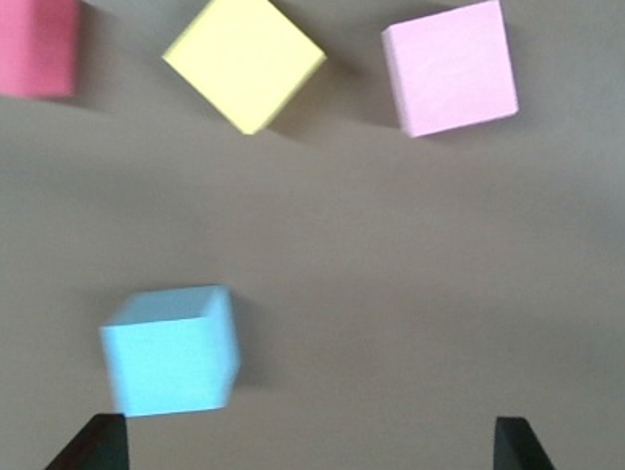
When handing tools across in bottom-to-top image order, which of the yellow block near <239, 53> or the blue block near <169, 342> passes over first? The blue block
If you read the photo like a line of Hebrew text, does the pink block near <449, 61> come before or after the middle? Before
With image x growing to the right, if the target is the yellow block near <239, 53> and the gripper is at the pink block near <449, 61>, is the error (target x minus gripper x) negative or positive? Negative
